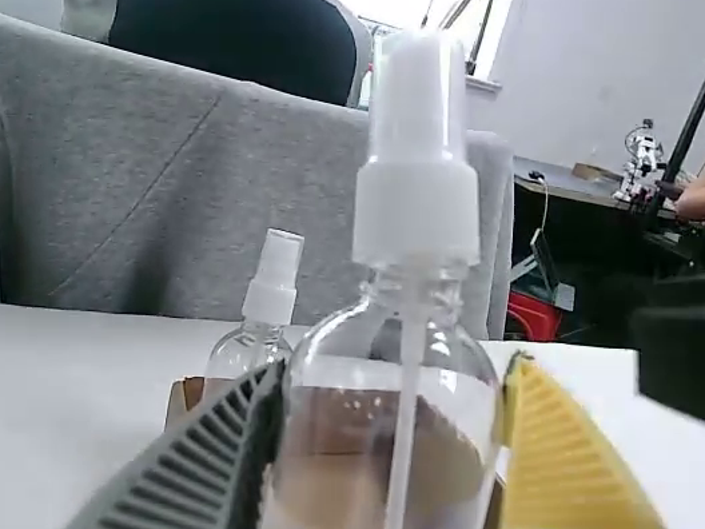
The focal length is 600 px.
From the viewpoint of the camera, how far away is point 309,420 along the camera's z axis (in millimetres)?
109

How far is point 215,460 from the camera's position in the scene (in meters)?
0.093

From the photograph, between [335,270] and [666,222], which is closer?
[335,270]

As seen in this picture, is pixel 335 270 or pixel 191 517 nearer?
pixel 191 517

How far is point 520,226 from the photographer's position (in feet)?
7.008

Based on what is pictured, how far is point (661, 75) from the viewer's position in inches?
110.37

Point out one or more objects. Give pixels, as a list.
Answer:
- clear bottle (382, 448)

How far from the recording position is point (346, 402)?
4.22 inches

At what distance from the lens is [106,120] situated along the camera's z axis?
18.37 inches

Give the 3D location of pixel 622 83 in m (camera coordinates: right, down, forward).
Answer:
(1.260, -0.844, 2.805)

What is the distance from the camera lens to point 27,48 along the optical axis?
0.443 meters

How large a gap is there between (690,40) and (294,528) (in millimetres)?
3260

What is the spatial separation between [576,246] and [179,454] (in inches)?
86.37

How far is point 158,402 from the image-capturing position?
0.408 m

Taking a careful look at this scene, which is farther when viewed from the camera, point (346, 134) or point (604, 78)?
point (604, 78)

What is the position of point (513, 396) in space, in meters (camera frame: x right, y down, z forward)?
(0.029, 0.024, 0.109)

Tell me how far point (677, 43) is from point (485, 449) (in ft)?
10.528

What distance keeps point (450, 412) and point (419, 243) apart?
30 mm
